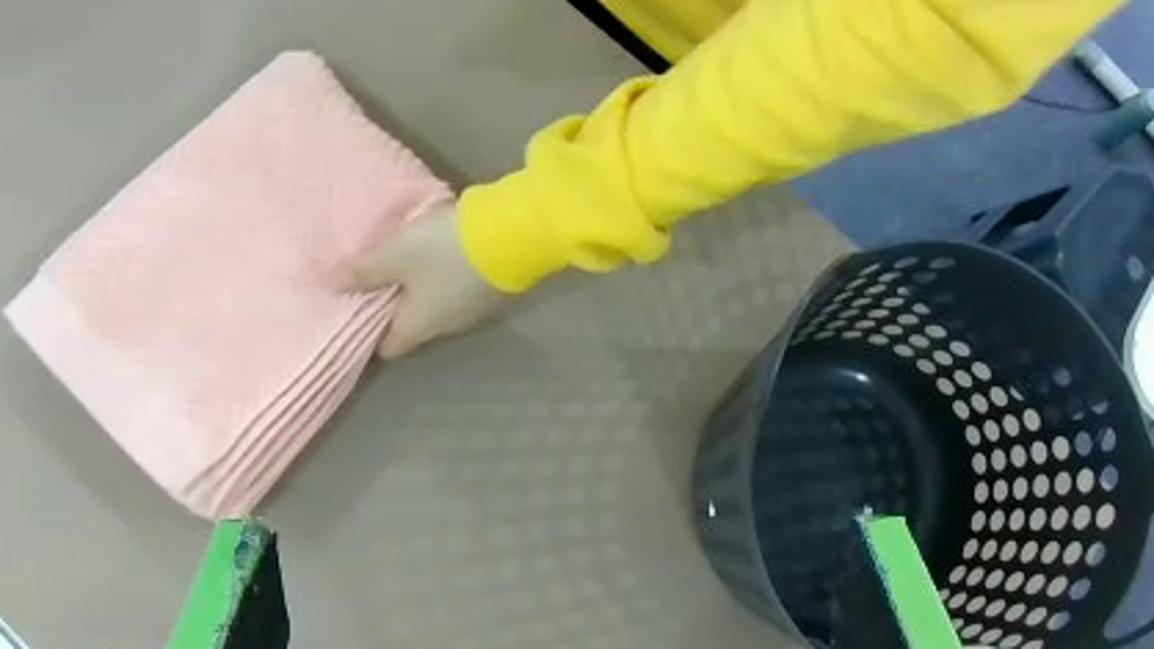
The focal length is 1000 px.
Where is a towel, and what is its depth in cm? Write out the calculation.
Pixel: (194, 318)
Opposite edges: (106, 428), (393, 141)
Size in pixels = sqrt((393 - 106)**2 + (428 - 141)**2) = 406 px
Physical size ~ 25.8 cm
Depth = focal length * physical size / size in pixels = 1000 * 25.8 / 406 = 63.5 cm
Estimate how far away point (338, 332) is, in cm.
60.2
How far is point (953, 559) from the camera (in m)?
0.630
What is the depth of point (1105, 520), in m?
0.501
